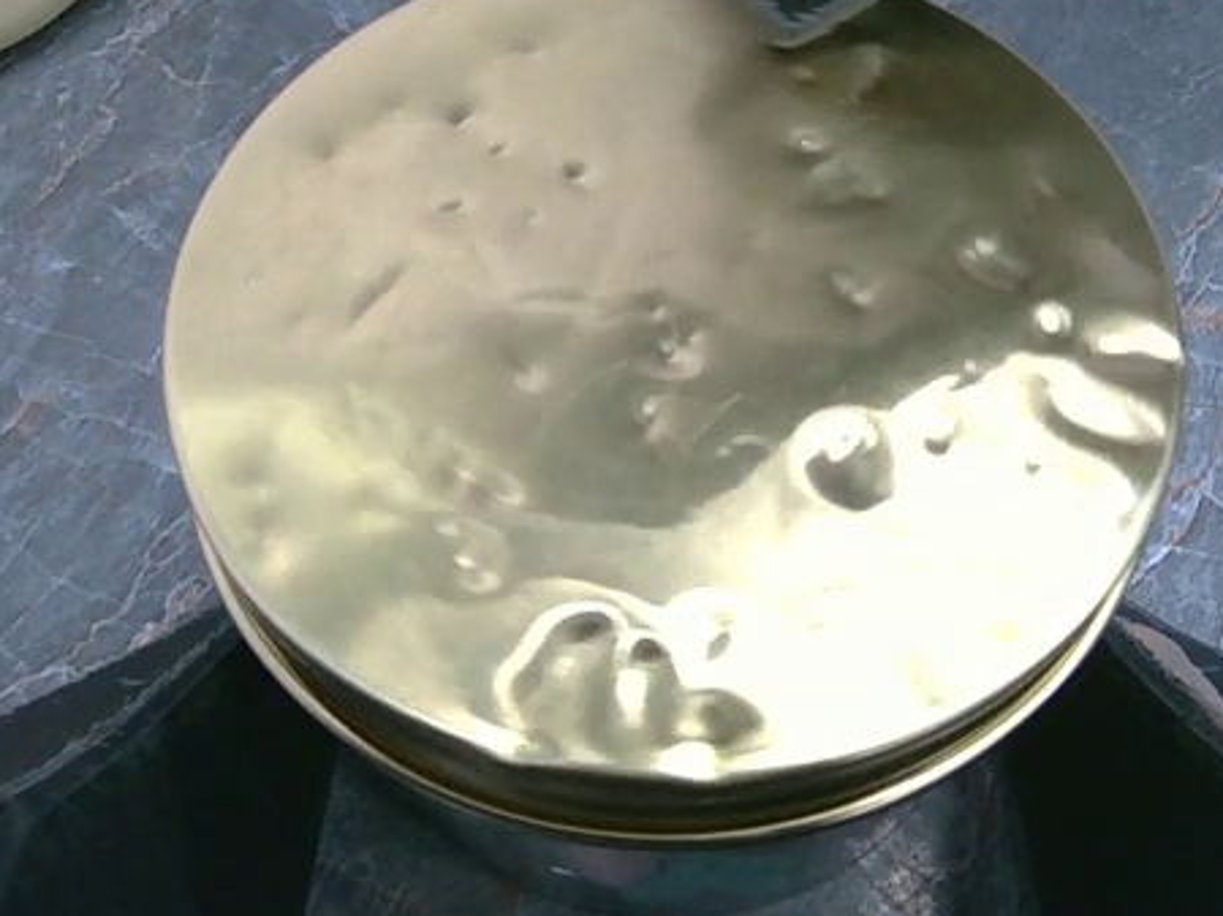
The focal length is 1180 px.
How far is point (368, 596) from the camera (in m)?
0.080
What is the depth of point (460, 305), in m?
0.092
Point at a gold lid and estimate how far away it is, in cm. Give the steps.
Position in the image: (675, 349)
Endpoints: (175, 289), (1156, 498)
Size in pixels = sqrt((1156 - 175)^2 + (498 - 289)^2) = 1003 px
True size: about 7.7 cm
Depth = focal length * true size / size in pixels = 1180 * 7.7 / 1003 = 9.1 cm
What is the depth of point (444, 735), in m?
0.076
